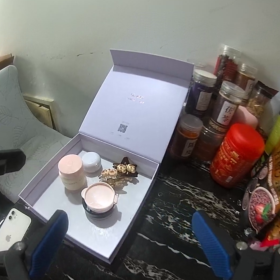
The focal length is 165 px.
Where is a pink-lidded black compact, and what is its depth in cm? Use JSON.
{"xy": [100, 198], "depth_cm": 30.0}
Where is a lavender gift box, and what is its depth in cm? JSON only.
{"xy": [128, 228], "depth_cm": 27.5}
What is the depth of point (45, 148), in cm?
82.6
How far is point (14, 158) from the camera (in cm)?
10.6
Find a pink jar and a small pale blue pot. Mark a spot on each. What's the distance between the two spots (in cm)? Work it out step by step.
Pink jar: at (71, 171), depth ≈ 29.7 cm
Small pale blue pot: at (91, 161), depth ≈ 37.4 cm
Gap across the image ≈ 2.9 cm
Depth gap = 37.4 - 29.7 = 7.7 cm
Distance = sqrt(gap across the image^2 + depth gap^2) = sqrt(2.9^2 + 7.7^2) = 8.2 cm
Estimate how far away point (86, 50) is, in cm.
51.9
